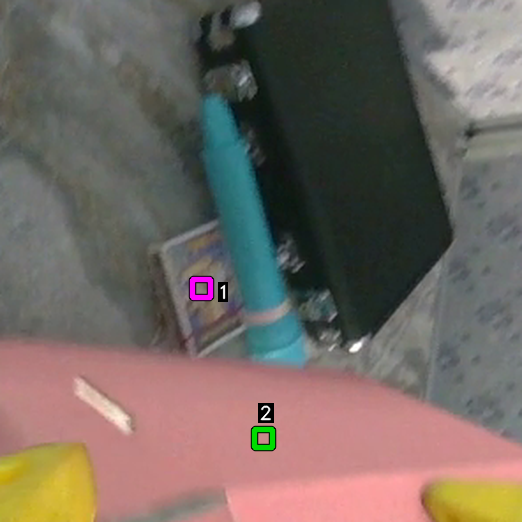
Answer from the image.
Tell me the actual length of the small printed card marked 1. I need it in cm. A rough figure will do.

9

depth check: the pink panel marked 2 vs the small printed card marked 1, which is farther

small printed card

